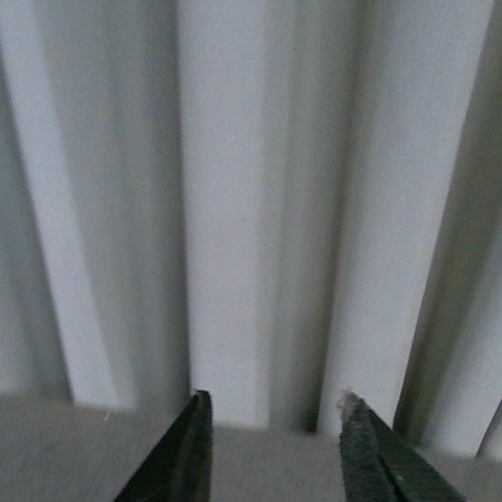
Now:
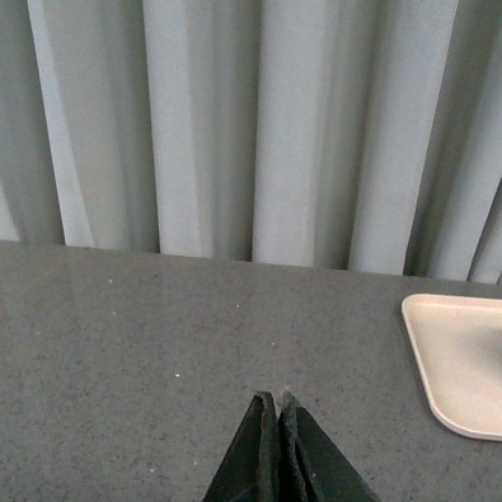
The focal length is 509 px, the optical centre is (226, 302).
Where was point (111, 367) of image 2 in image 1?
out of view
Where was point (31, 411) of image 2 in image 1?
out of view
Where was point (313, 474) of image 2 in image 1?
on the gripper
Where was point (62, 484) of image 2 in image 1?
out of view
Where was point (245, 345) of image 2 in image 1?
out of view
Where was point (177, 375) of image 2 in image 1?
out of view
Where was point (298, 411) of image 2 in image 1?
on the gripper
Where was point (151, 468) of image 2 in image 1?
out of view
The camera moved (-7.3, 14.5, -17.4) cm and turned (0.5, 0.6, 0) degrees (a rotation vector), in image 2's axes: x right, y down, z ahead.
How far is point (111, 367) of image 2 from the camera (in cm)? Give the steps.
Same point in image 1: out of view, so can't triangulate
Depth by eye ≈ 48.7 cm
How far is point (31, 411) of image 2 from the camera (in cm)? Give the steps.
Same point in image 1: out of view, so can't triangulate
Depth by eye ≈ 43.4 cm
